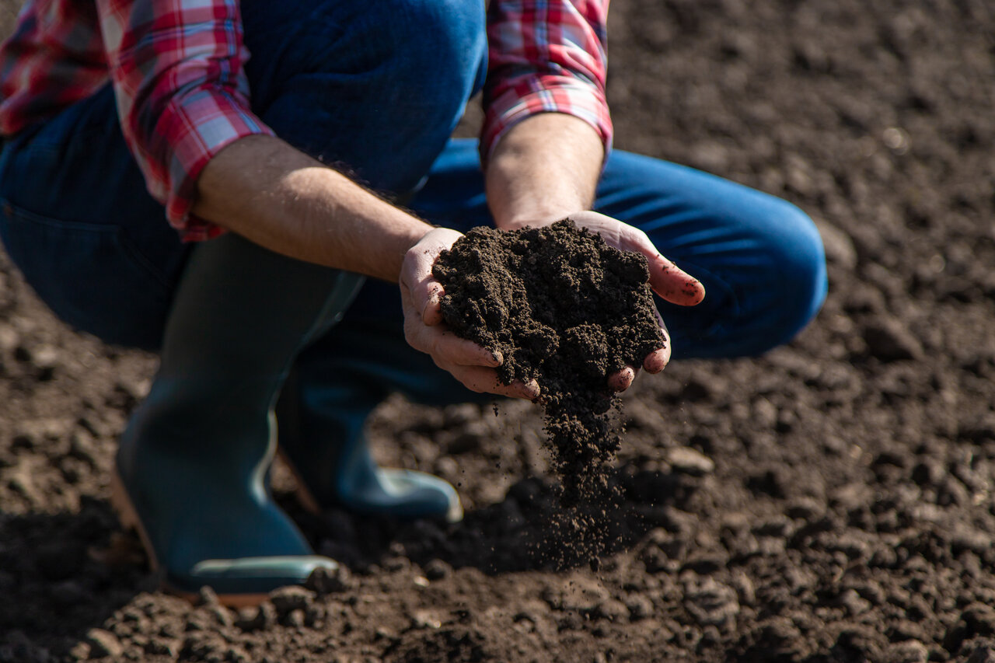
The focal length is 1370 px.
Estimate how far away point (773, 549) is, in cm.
122.6
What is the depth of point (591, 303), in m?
0.980
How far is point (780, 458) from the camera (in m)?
1.380
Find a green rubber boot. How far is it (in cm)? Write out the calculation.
Location: (225, 422)
Opposite edges: (192, 592), (255, 246)
Apparent size = sqrt((255 - 192)^2 + (592 - 246)^2) = 352 px
Physical size ≈ 30.0 cm
Distance = focal length * physical size / apparent size = 1370 * 30.0 / 352 = 116.8 cm
